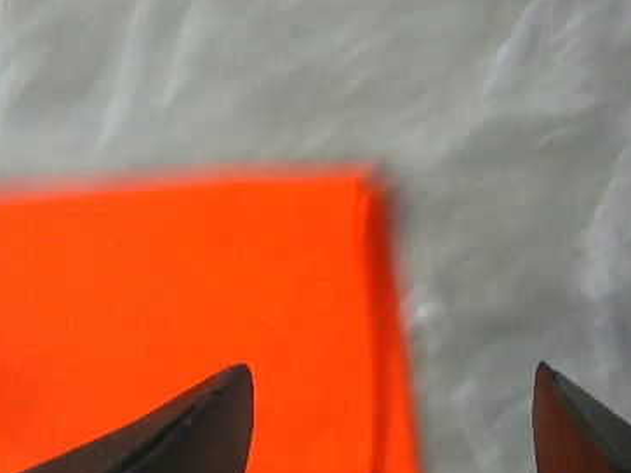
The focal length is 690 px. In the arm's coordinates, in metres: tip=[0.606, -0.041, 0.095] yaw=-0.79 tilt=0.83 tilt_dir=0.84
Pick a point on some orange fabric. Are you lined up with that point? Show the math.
Orange fabric: pixel (19, 324)
Spot straight below the gripper: (413, 345)
Offset right in the image: about -0.132 m
Offset up in the image: about 0.006 m
Image right, in the arm's axes = (cos(yaw), sin(yaw)) = (cos(-0.79), sin(-0.79)) = (0.704, -0.710)
Image up, in the arm's axes = (-sin(yaw), cos(yaw)) = (0.710, 0.704)
Move = offset right * image right + offset up * image up = -0.132 * (0.704, -0.710) + 0.006 * (0.710, 0.704) = (-0.089, 0.098) m
Target = tip + move = (0.606, -0.041) + (-0.089, 0.098) = (0.517, 0.057) m
Distance to move = sqrt((-0.089)^2 + 0.098^2) = 0.132 m
Lined up (within 0.02 m)? 0.132 >= 0.02, so no
